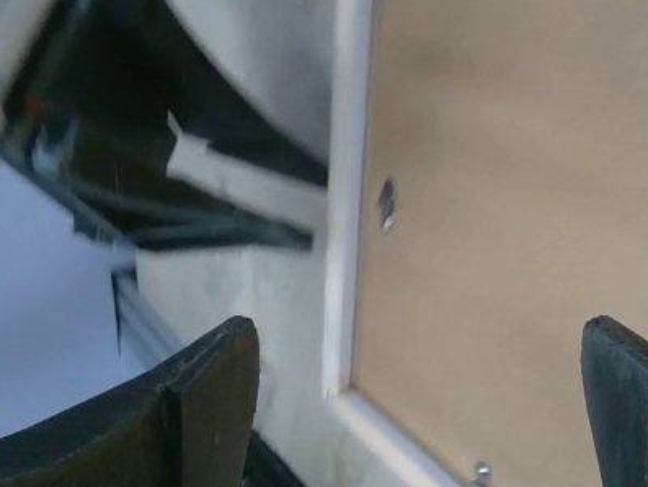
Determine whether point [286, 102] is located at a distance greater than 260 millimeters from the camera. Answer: Yes
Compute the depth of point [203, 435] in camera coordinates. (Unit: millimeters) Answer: 113 millimeters
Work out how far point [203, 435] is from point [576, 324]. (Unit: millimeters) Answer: 151 millimeters
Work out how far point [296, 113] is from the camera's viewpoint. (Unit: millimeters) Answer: 364 millimeters
